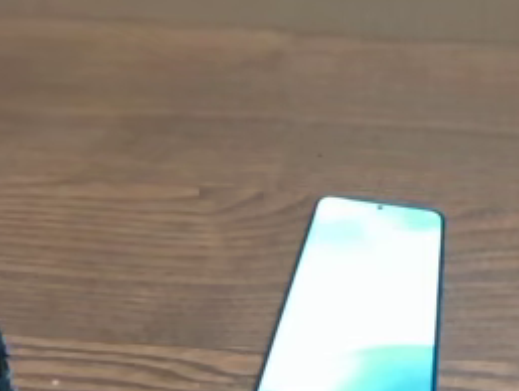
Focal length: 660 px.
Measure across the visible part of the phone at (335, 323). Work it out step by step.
Physical size ≈ 7.4 cm
Opposite edges: (279, 313), (437, 343)
Apparent size = sqrt((437 - 279)^2 + (343 - 313)^2) = 161 px
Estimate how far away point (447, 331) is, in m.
0.315
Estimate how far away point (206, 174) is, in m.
0.417
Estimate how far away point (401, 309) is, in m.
0.314
